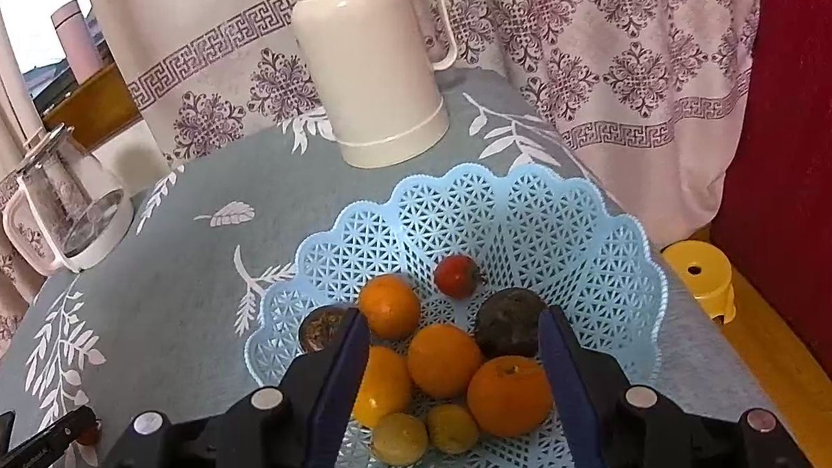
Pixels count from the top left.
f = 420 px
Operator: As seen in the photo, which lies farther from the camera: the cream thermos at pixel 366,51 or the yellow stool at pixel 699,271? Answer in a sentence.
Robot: Of the cream thermos at pixel 366,51 and the yellow stool at pixel 699,271, the one with the larger depth is the yellow stool.
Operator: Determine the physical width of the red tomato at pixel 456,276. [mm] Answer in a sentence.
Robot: The red tomato at pixel 456,276 has a width of 28 mm.
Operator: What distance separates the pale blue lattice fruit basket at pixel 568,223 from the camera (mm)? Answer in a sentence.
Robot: The distance from the camera to the pale blue lattice fruit basket at pixel 568,223 is 243 mm.
